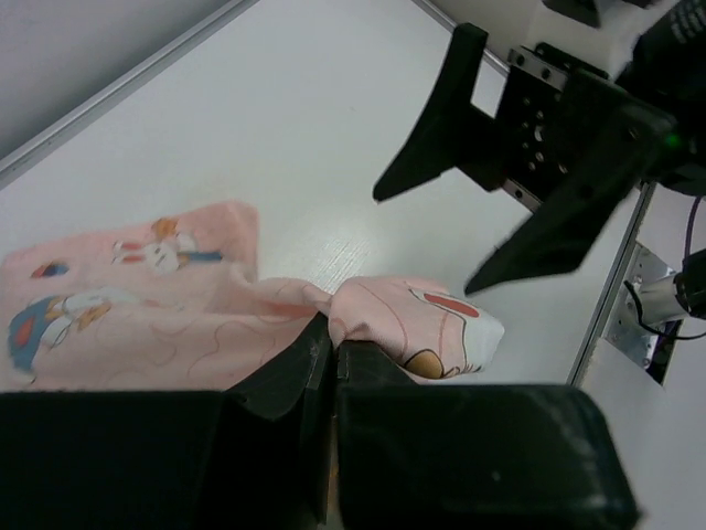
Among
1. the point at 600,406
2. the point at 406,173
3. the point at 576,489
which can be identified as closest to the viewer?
the point at 576,489

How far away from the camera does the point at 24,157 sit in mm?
481

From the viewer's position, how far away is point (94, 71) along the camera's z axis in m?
0.534

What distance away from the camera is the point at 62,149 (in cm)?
49.0

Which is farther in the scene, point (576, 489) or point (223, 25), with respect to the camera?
point (223, 25)

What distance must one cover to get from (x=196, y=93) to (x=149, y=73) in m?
0.064

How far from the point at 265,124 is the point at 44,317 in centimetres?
34.2

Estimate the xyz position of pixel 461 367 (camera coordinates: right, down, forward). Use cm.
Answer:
(3.1, 2.8, 12.5)

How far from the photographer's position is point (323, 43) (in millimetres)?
643

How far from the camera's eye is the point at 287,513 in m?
0.066

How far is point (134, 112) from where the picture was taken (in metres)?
0.527

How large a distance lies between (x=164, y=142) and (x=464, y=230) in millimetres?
414

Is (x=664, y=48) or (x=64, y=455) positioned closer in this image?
(x=64, y=455)

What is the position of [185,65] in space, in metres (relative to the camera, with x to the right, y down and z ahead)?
(-0.226, -0.272, 0.566)

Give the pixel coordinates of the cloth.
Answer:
(131, 315)

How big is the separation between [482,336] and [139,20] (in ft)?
2.048

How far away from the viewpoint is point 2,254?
17.37 inches

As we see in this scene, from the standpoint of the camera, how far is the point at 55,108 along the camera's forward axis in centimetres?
51.7
